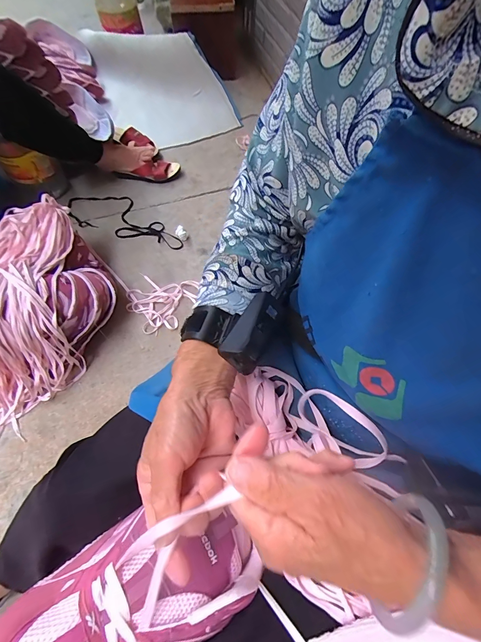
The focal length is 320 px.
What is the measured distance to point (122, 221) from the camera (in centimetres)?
104.0

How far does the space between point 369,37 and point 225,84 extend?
4.864 feet

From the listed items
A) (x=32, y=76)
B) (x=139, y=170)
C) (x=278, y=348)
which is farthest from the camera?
(x=139, y=170)

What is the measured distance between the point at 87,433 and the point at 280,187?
0.69 metres

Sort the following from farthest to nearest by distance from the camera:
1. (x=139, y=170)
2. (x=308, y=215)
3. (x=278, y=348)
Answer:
(x=139, y=170)
(x=278, y=348)
(x=308, y=215)

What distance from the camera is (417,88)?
0.13m

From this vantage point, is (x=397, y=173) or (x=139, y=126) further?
(x=139, y=126)

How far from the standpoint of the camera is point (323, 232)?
239 millimetres

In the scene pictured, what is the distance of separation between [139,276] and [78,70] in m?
1.13

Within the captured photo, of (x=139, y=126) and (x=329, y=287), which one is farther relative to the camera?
(x=139, y=126)

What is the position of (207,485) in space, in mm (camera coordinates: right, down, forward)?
(-23, 113, 220)

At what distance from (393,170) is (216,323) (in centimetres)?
17.0

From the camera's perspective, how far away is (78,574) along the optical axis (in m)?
0.28

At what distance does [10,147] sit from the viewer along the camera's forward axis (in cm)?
87.6

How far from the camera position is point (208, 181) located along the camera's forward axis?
1170 mm

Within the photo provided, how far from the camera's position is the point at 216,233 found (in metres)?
1.02

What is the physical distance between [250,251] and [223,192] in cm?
87.3

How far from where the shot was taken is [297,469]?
19.3 centimetres

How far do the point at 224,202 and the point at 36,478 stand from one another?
91.2 centimetres

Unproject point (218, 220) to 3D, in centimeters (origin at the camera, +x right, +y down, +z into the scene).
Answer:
(-7.3, -32.8, 103.8)

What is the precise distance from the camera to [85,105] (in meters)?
1.06

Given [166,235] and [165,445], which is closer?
[165,445]

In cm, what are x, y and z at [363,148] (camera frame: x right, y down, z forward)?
(7.7, -10.8, 19.9)
